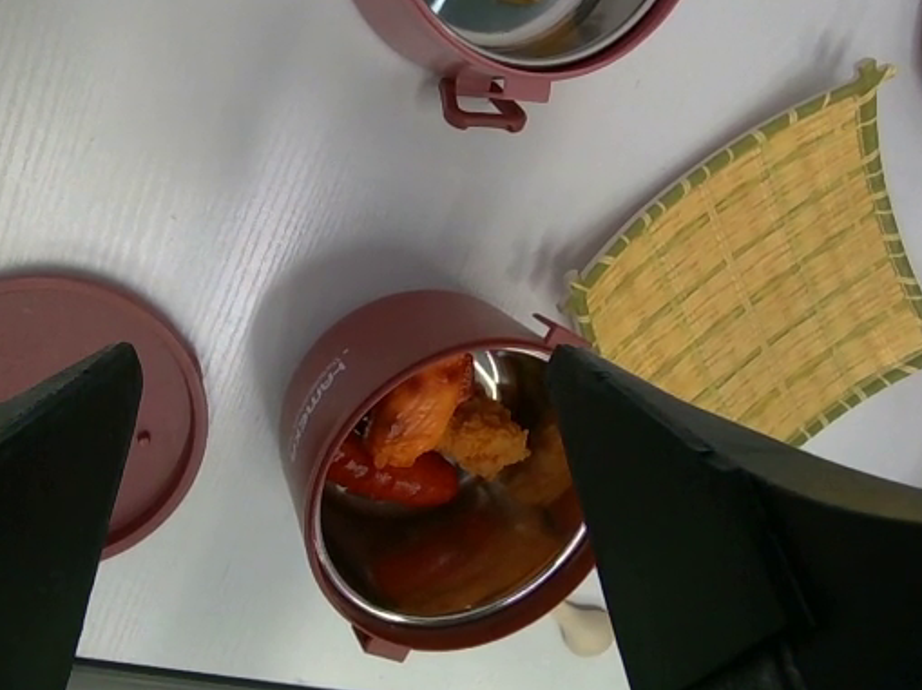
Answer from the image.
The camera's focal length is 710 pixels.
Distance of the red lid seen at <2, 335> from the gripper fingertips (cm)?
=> Around 22.3 centimetres, I'd say.
